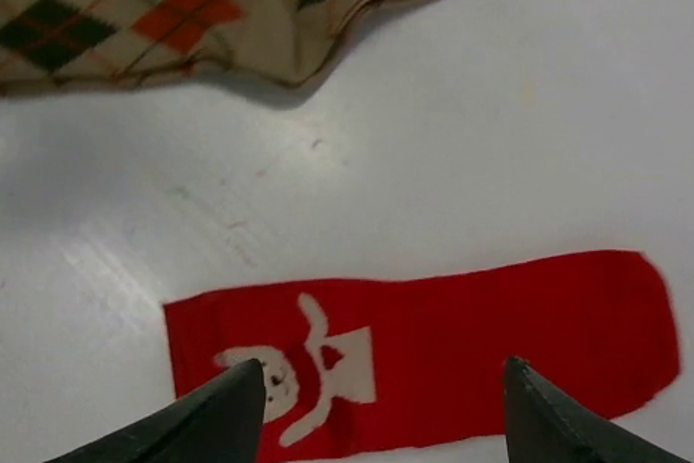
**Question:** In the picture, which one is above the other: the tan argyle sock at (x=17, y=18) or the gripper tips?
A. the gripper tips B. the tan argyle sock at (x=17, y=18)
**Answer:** B

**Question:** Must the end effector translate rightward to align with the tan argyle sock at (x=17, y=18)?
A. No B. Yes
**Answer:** A

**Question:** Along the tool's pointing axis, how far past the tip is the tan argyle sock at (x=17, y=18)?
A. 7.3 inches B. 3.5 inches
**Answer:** A

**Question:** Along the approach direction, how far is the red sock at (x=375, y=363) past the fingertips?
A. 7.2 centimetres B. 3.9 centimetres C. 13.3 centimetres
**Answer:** A

